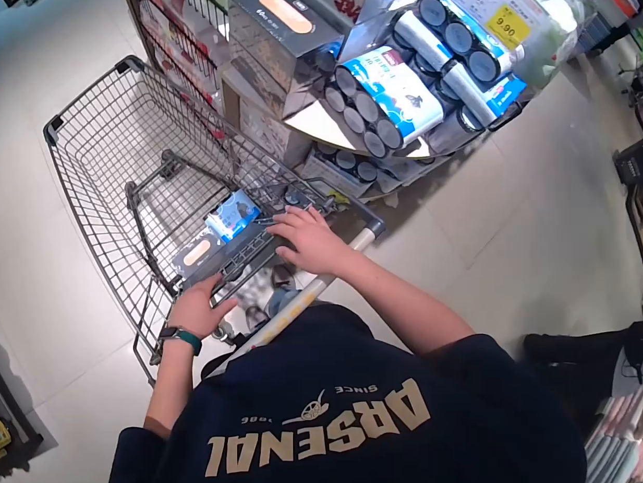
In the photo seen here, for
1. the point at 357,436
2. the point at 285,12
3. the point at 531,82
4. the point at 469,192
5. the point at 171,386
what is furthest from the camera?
the point at 469,192

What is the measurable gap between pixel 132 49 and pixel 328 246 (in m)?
1.73

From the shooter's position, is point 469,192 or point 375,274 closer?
point 375,274

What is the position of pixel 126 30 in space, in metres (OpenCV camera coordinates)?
(-1.093, -1.220, 1.293)

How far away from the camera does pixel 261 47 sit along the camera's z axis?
0.39 meters

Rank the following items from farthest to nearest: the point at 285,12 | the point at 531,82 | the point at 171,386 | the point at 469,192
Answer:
the point at 469,192 > the point at 531,82 > the point at 171,386 > the point at 285,12

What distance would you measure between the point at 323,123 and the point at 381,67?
0.464 feet

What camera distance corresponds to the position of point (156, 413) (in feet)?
1.23

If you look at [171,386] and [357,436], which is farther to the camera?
[171,386]

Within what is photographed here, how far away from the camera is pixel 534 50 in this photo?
1.272 ft

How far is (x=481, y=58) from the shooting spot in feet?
1.22

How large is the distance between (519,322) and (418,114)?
5.527 ft

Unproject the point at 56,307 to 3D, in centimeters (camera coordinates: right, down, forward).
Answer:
(-140.5, 38.8, 126.3)

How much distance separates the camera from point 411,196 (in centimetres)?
160.9

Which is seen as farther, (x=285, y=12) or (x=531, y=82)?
(x=531, y=82)

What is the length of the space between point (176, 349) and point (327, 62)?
519 millimetres

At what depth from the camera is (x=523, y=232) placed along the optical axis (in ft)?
5.38

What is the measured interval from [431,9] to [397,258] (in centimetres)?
132.3

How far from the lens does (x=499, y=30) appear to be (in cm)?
34.6

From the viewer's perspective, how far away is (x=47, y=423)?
0.96 metres

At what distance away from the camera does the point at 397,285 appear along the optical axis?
0.46 metres

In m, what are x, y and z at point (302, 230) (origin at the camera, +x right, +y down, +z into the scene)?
(-0.031, -0.018, 0.527)

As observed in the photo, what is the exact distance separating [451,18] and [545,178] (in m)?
2.01
